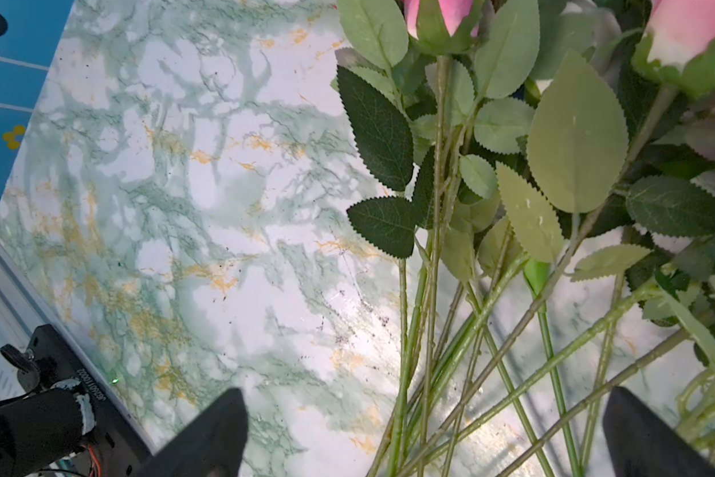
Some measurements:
What lateral correction lines the TCP up with the black box located at (94, 394) in cm? No need to be exact. Answer in a sentence. Answer: I need to move sideways to line up with the black box located at (94, 394), and the move is 32 cm left.
Quick check: fingertips to the black box located at (94, 394), along the approach axis, how far in cm? No need to be exact. Answer in a sentence. Answer: For the fingertips to be even with the black box located at (94, 394), the arm must advance 19 cm.
